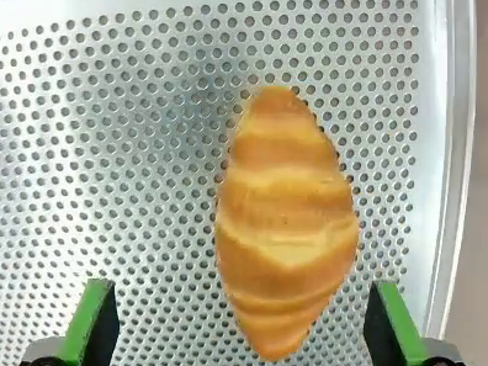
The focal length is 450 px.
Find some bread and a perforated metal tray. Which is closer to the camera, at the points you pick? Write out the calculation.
Bread: pixel (285, 217), depth ≈ 18.8 cm
Perforated metal tray: pixel (41, 121), depth ≈ 21.1 cm
Comparison: 18.8 < 21.1
Closer: bread
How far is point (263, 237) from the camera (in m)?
0.189
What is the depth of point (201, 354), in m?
0.260
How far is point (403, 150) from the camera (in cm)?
23.4
